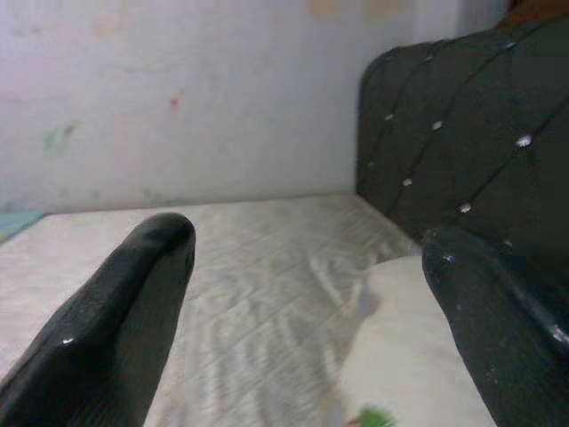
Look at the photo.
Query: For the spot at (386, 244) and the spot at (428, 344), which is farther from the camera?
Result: spot at (386, 244)
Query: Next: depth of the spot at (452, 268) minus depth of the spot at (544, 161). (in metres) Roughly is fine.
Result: -0.52
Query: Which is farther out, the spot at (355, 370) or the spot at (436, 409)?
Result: spot at (355, 370)
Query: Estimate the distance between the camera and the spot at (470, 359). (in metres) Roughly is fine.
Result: 0.08
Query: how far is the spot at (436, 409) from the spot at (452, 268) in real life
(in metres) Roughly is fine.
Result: 0.36
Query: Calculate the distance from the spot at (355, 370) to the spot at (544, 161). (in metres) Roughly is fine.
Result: 0.47
